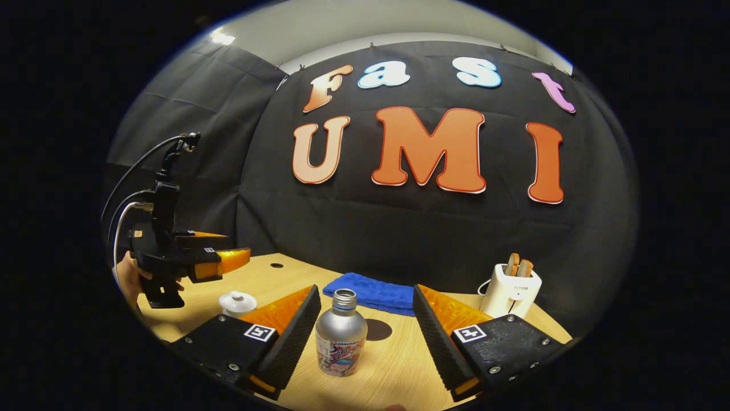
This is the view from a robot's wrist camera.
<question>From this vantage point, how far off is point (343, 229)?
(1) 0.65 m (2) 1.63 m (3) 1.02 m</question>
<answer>(1) 0.65 m</answer>
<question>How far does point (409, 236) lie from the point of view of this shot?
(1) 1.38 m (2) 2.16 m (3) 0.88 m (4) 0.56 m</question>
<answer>(4) 0.56 m</answer>
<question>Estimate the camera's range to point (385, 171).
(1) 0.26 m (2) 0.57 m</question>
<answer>(2) 0.57 m</answer>
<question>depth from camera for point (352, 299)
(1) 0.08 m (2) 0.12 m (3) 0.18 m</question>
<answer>(3) 0.18 m</answer>
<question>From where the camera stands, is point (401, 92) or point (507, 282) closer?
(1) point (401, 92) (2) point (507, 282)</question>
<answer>(2) point (507, 282)</answer>
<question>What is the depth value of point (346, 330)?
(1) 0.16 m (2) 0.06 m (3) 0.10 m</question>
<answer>(1) 0.16 m</answer>
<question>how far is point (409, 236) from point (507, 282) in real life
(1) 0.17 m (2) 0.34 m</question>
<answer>(2) 0.34 m</answer>
